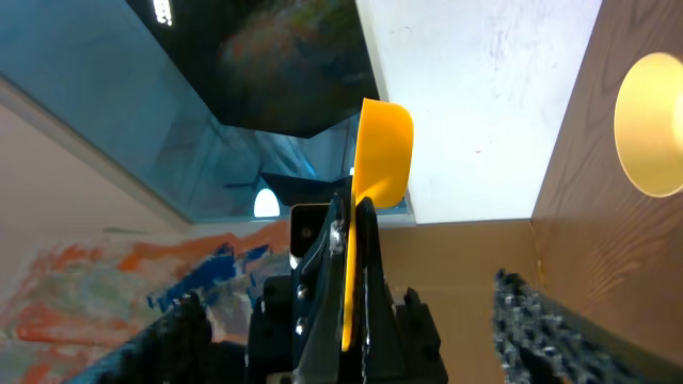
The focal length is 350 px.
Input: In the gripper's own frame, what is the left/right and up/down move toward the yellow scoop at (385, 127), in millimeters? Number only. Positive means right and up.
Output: [+23, +28]
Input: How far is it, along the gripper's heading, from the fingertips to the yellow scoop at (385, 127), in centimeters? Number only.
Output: 9.8
